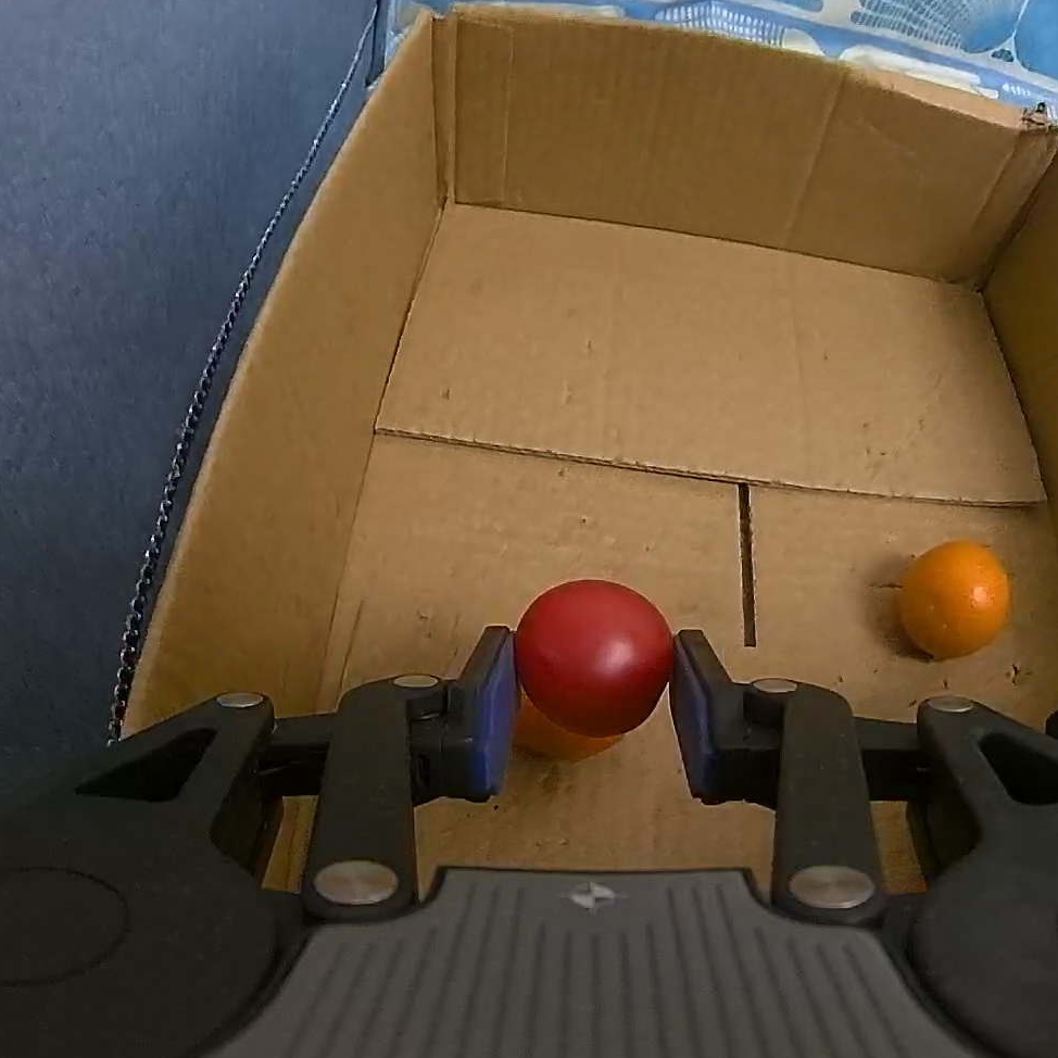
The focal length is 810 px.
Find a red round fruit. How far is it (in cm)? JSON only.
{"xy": [594, 650], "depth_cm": 13.8}
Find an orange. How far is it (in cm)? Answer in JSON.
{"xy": [956, 587], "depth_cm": 23.7}
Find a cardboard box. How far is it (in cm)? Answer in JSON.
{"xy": [720, 326], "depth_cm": 33.0}
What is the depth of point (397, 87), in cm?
25.2
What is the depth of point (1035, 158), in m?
0.299
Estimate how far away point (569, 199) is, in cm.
34.9
